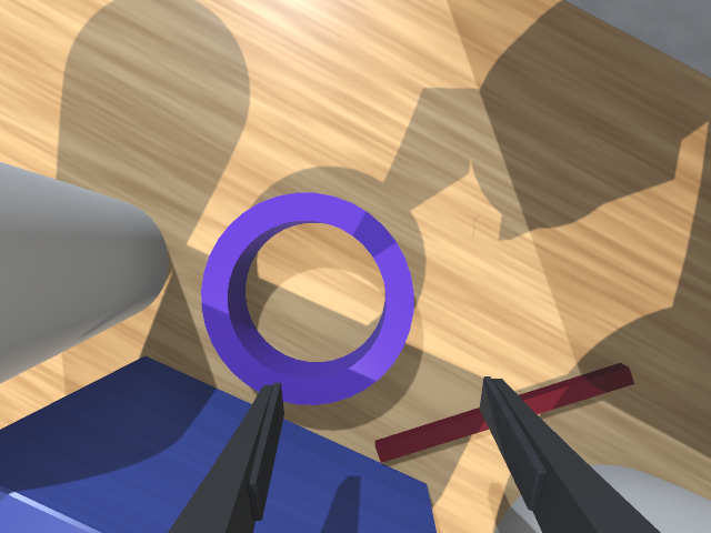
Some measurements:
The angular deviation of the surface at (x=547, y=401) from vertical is 90°.
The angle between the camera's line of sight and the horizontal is 84°.
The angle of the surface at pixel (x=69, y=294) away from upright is 6°.
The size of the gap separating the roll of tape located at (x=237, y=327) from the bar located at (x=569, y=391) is 3.7 cm.
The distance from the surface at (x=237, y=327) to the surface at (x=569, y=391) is 17.1 cm.
